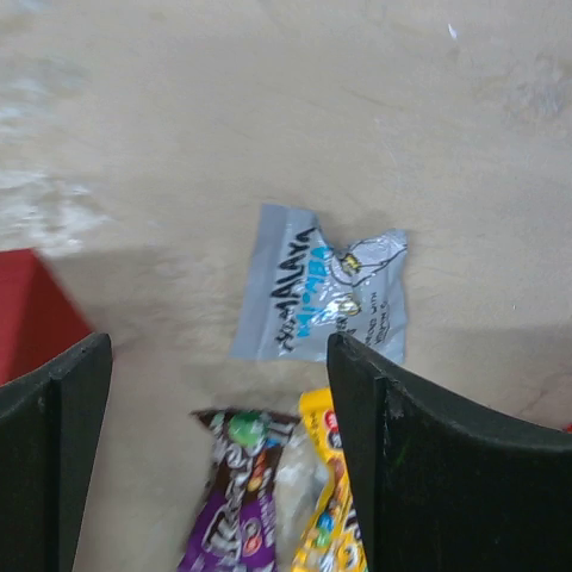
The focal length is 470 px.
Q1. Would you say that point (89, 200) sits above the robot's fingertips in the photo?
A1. Yep

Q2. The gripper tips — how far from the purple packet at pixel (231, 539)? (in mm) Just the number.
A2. 168

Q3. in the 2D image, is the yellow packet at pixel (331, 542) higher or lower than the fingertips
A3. Lower

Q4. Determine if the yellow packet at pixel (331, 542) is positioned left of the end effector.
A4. Nope

